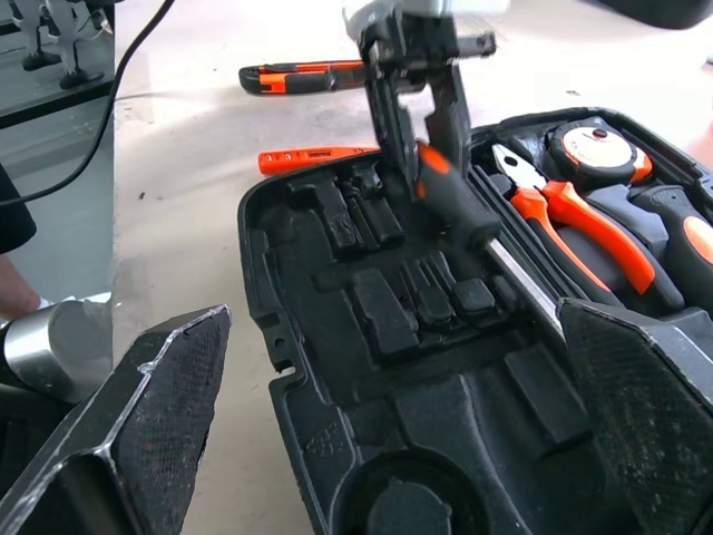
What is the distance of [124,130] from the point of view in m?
0.373

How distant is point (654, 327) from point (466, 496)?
0.403 feet

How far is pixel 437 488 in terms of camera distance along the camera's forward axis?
171mm

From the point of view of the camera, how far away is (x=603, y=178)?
26.5cm

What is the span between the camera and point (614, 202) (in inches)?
9.94

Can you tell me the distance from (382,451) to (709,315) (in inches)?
6.70

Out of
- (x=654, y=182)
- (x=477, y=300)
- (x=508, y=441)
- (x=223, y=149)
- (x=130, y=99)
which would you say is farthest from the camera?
(x=130, y=99)

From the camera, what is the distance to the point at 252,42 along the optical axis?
463 mm

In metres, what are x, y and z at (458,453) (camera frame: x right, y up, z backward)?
(0.044, -0.074, -0.176)

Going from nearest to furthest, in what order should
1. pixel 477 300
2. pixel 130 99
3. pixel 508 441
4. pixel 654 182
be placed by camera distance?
1. pixel 508 441
2. pixel 477 300
3. pixel 654 182
4. pixel 130 99

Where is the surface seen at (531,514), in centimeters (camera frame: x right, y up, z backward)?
(6.9, -9.3, -16.4)

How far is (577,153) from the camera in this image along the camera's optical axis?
27.6cm

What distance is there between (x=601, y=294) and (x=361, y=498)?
5.87 inches

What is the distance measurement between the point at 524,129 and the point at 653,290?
0.440 feet

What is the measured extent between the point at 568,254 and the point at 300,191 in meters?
0.161

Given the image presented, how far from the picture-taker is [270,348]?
0.200 meters

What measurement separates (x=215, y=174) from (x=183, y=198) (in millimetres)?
31

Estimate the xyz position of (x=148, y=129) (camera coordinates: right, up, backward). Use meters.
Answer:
(-0.170, 0.118, -0.371)

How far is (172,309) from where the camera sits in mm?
253

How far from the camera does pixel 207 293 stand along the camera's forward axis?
25.8cm

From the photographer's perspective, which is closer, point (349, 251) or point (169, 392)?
point (169, 392)

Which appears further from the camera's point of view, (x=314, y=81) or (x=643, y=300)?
(x=314, y=81)

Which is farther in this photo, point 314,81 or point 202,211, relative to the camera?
point 314,81
